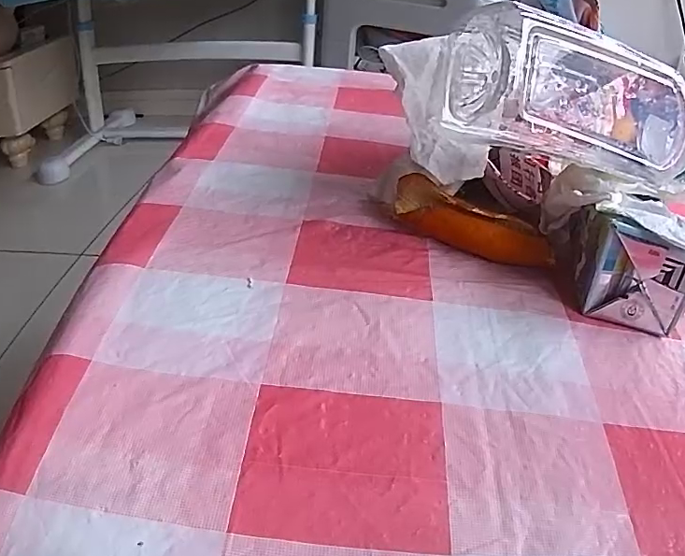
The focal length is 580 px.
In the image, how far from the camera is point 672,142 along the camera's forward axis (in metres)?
0.210

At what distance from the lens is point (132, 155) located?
1.405 meters

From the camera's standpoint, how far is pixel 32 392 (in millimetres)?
162

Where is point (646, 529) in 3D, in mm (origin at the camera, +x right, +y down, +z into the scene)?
(90, 69, 139)

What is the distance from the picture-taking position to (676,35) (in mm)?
1103

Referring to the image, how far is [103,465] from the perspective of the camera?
0.469ft

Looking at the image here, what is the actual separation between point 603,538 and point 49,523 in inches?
5.93

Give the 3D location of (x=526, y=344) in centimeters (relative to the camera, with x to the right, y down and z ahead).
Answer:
(6.8, 2.3, 20.6)

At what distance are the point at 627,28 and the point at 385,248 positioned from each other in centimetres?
121.4

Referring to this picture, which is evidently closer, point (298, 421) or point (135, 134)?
point (298, 421)

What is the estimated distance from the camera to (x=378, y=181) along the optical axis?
0.307m

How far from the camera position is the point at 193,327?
0.640ft

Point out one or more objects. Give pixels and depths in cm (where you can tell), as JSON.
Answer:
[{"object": "flattened milk carton", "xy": [635, 267], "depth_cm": 20.7}, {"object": "clear plastic bottle", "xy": [579, 99]}, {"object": "red-and-white checked table", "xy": [346, 454], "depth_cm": 15.6}]

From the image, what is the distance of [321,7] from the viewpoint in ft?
4.085

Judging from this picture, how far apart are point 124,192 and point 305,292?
3.728 feet

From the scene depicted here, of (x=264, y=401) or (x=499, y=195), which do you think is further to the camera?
(x=499, y=195)

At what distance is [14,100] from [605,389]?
148.2 cm

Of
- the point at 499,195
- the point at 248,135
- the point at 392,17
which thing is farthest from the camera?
the point at 392,17
